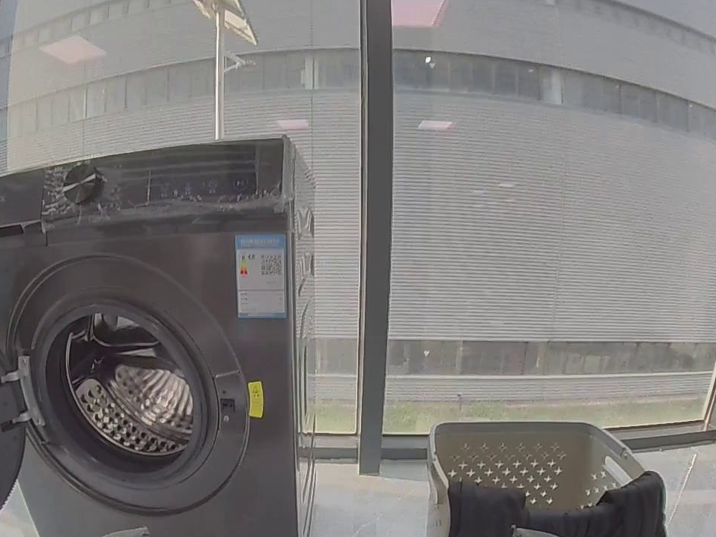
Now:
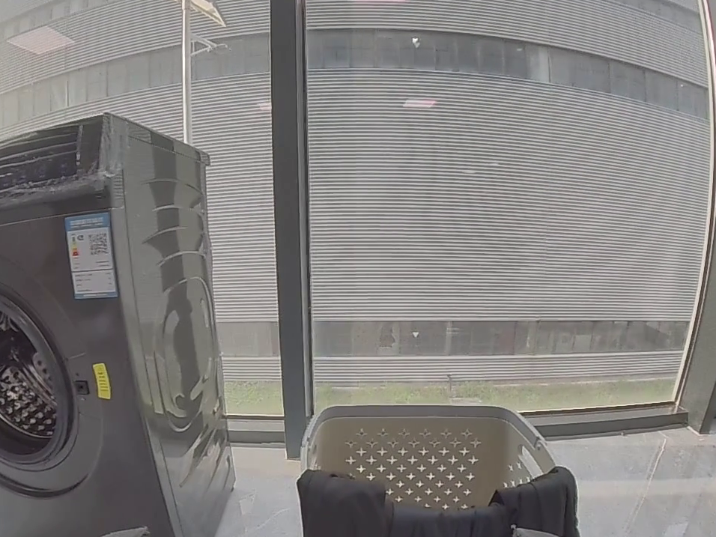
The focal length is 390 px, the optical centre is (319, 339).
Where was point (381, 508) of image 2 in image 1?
[522, 510]
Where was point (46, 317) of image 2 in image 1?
[194, 333]
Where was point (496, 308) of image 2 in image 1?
[552, 331]
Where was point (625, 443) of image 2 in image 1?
[663, 457]
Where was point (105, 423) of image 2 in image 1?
[248, 442]
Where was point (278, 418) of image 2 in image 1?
[348, 435]
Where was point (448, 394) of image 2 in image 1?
[505, 412]
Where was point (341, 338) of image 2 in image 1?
[411, 358]
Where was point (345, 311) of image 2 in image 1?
[417, 333]
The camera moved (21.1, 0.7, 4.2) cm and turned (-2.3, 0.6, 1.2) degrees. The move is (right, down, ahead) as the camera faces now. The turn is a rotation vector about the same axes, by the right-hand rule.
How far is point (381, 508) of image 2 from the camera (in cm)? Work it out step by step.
Same point in image 1: (522, 510)
Lens distortion: too large to triangulate
Depth by eye: about 45.8 cm
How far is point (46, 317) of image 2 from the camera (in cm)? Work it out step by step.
Same point in image 1: (194, 333)
Lens distortion: too large to triangulate
Depth by eye: about 48.6 cm
